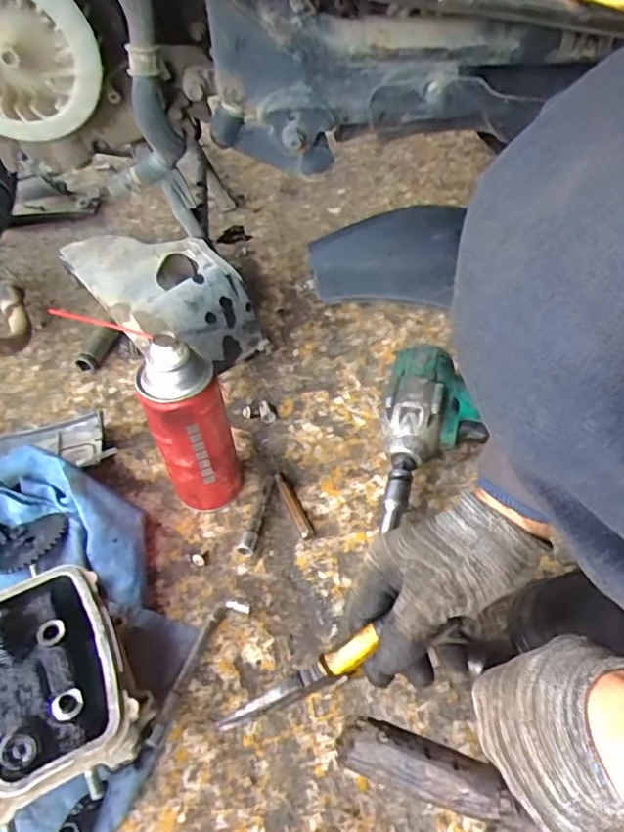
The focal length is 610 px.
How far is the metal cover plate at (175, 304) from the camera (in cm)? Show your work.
Opposite edges: (60, 248), (264, 348)
Physical size ≈ 24.9 cm
Size in the image = √((264 − 60)² + (348 − 248)²) = 227 px
Distance from the camera = focal length × physical size / size in the image = 610 × 24.9 / 227 = 66.9 cm
